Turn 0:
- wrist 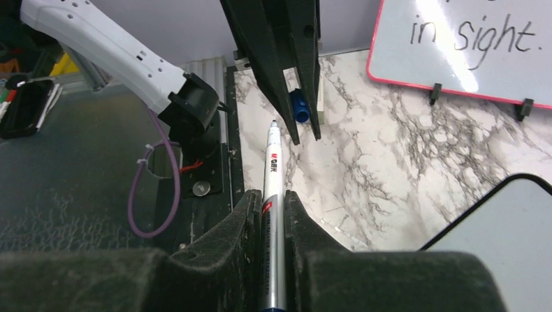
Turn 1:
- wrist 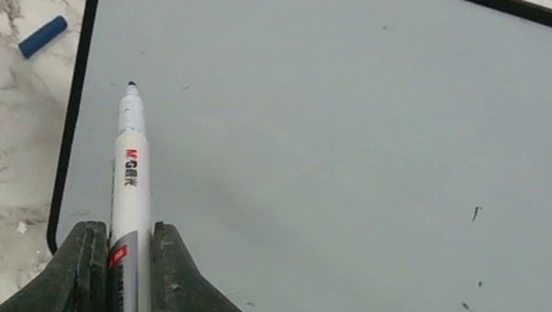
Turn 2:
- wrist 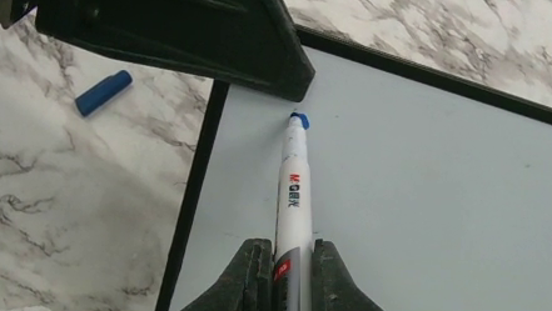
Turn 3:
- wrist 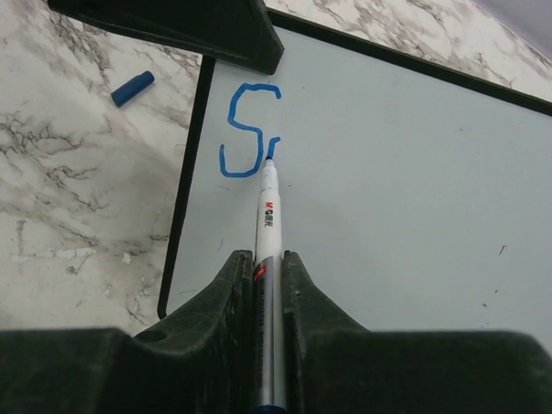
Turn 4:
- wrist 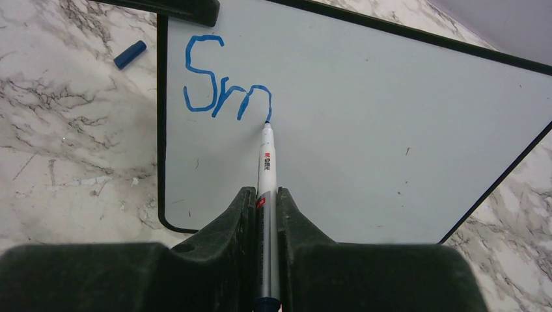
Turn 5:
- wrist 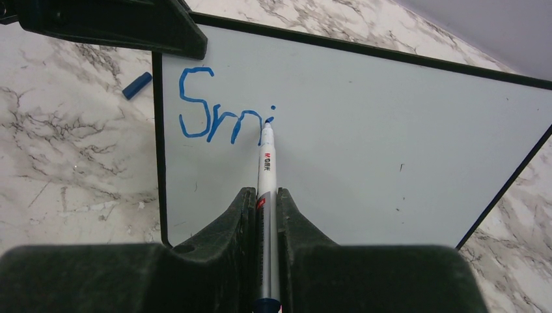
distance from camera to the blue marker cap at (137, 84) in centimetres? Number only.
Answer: 33.8
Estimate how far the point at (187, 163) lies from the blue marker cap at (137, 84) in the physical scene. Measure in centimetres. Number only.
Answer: 18.6
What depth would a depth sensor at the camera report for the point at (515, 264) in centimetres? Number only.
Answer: 36.8
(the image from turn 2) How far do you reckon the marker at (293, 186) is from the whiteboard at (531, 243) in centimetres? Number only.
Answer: 12.6
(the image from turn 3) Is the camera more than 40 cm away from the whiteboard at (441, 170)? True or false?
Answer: False
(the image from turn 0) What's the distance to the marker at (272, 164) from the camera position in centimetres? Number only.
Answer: 15.6
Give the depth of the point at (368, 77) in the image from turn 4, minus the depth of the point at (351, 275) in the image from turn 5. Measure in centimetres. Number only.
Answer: 15.3
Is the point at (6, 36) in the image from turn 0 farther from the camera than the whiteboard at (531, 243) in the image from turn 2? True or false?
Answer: True
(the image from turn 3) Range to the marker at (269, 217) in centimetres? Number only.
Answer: 15.7
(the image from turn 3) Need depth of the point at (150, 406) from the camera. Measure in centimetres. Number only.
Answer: 3.1
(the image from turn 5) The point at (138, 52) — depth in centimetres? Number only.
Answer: 36.2
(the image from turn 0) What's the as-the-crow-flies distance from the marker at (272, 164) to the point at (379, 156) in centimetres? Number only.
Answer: 40.7
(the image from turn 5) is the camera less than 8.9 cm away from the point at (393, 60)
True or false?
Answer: False
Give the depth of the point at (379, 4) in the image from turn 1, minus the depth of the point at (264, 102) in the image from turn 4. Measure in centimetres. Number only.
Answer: 5.6
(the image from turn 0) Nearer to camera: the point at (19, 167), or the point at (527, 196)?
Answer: point at (527, 196)
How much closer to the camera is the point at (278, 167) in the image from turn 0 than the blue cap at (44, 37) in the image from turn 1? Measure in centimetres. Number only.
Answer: 26.8
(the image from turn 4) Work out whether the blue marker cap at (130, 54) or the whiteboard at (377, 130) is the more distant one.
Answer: blue marker cap
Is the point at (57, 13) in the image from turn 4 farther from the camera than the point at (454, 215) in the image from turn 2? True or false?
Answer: True
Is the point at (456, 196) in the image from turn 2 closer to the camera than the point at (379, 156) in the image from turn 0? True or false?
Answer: True
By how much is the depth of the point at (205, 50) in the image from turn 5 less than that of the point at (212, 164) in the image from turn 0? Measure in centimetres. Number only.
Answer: 37.7
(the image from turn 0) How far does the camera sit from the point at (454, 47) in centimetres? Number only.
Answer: 54.7
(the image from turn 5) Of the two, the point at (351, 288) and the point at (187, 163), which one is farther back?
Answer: point at (187, 163)
